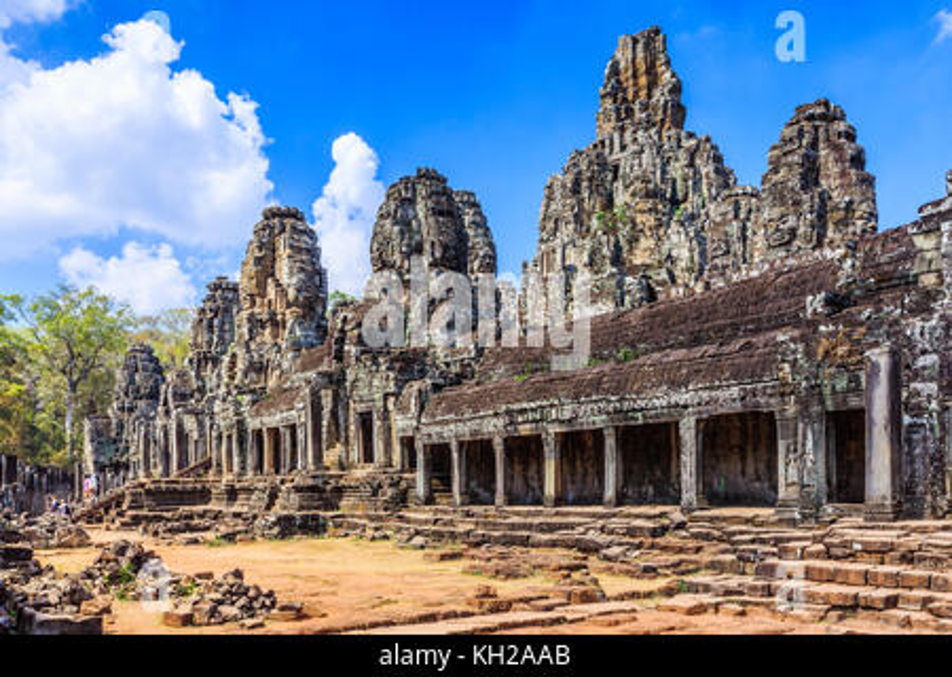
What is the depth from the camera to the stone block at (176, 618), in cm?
966.4
